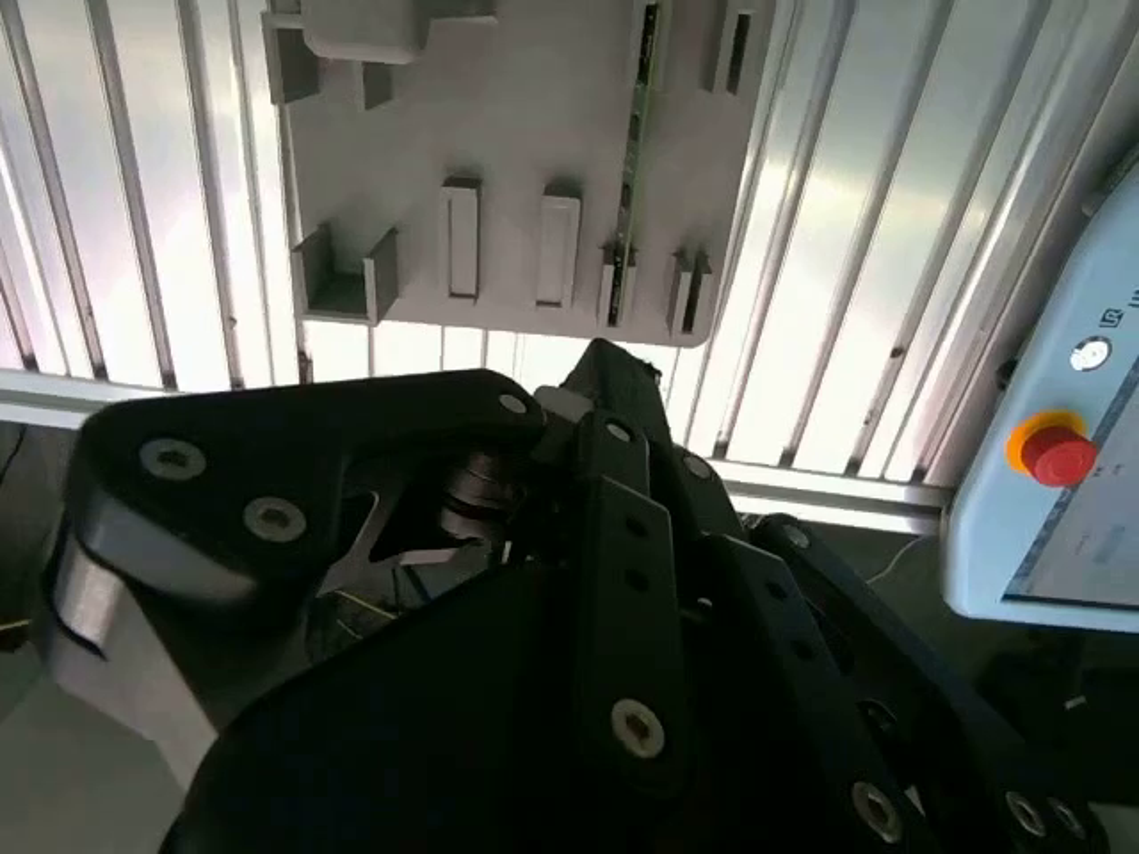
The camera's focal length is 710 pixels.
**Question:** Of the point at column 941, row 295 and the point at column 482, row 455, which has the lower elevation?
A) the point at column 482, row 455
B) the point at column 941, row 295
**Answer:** B

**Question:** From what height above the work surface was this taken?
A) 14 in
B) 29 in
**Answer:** A

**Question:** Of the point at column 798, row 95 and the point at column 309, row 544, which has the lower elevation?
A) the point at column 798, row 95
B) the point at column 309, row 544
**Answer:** A

